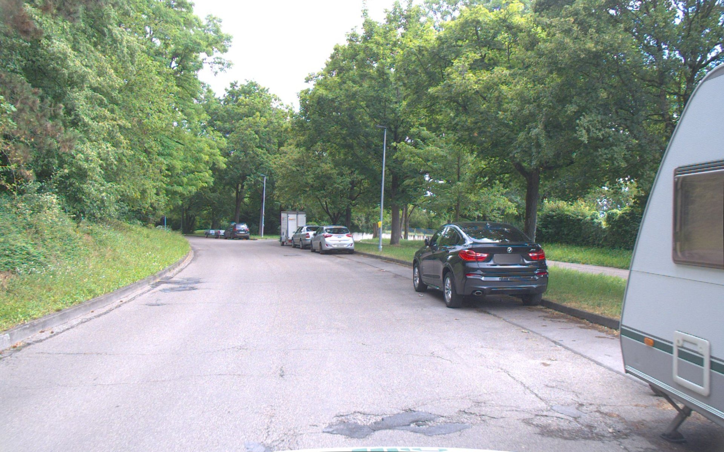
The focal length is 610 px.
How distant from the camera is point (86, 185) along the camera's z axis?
16.3 metres

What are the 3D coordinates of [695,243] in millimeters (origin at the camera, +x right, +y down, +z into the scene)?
(2231, 138, 4143)

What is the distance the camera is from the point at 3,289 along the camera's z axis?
9.98 meters

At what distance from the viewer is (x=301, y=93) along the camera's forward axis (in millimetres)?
35597

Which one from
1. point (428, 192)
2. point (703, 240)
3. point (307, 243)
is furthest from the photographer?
point (307, 243)

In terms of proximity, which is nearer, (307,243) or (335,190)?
(307,243)

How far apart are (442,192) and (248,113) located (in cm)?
4592

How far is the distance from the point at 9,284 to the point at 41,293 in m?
0.51

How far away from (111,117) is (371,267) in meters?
11.2

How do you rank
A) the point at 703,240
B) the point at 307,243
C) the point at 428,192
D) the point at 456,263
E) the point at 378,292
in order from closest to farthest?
the point at 703,240
the point at 456,263
the point at 378,292
the point at 428,192
the point at 307,243

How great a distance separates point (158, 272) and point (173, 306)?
215 inches

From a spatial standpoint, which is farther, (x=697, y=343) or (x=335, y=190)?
(x=335, y=190)

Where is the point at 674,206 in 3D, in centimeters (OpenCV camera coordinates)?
(215, -11, 427)

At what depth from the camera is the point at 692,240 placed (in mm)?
4092

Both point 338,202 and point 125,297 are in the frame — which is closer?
point 125,297

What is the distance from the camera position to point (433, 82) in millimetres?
19031

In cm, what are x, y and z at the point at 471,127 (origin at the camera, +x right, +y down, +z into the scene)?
(264, -230, 1546)

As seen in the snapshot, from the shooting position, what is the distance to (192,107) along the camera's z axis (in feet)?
132

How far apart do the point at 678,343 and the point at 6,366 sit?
21.2 ft

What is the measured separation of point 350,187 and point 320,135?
38.8 ft

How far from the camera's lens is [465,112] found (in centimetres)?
1930

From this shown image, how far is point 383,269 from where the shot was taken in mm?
22311

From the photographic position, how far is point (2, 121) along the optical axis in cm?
926
